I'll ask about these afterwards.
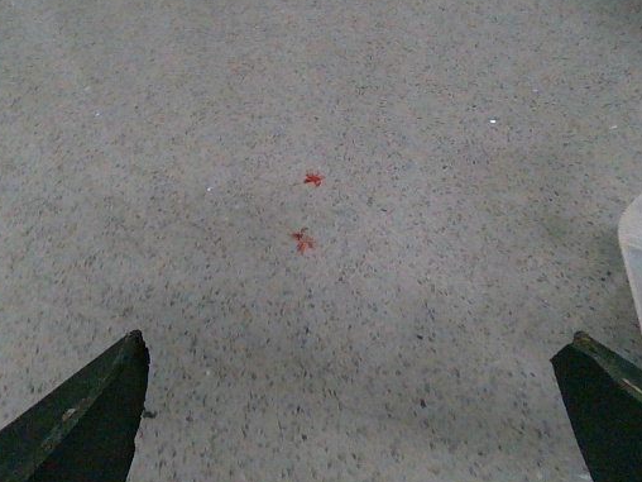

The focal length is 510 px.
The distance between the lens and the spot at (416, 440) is 22.9 centimetres.
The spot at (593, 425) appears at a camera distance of 9.0 centimetres.
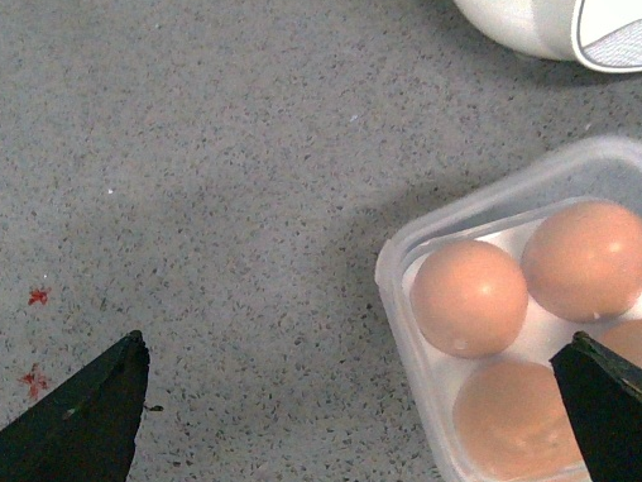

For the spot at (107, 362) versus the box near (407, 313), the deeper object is the box near (407, 313).
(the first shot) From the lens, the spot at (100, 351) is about 26.4 centimetres away.
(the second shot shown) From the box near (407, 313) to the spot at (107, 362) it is 12.9 centimetres.
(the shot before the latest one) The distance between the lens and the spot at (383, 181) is 31.8 centimetres.
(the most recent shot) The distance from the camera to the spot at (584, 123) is 26.9 centimetres.
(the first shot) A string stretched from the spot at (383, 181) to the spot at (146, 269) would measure 15.3 centimetres.
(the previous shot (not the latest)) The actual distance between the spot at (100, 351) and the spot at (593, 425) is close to 24.2 centimetres.
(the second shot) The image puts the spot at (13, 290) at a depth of 26.7 centimetres.
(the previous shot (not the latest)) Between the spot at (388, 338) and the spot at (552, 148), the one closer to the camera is the spot at (388, 338).
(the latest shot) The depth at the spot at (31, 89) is 34.7 centimetres.
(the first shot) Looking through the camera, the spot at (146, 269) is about 29.1 centimetres away.
